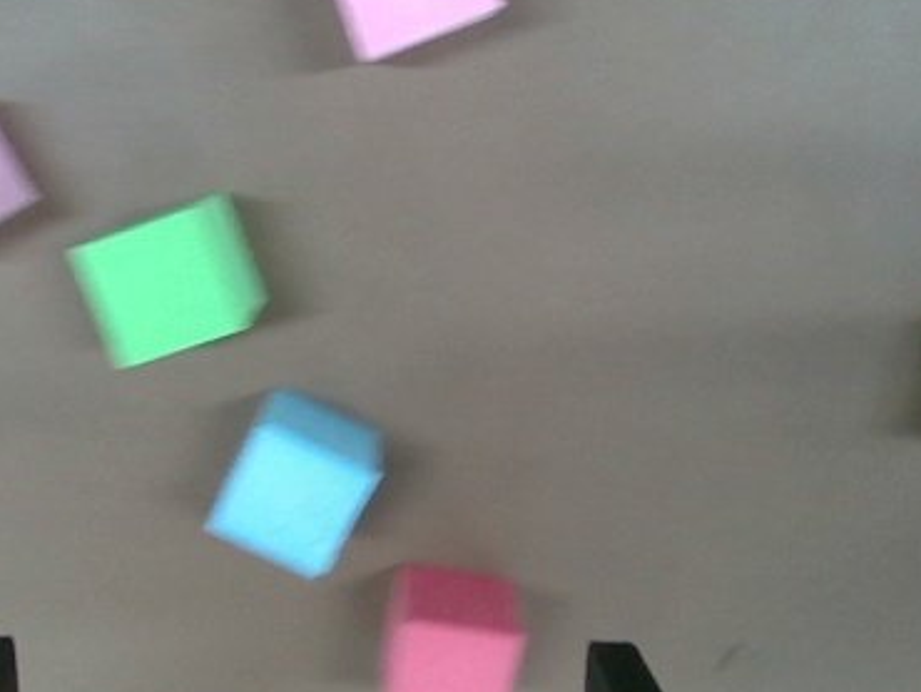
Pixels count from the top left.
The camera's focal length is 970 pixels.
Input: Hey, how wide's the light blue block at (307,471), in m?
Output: 0.063 m, roughly.
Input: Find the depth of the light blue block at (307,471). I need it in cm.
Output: I'd say 46.1 cm.
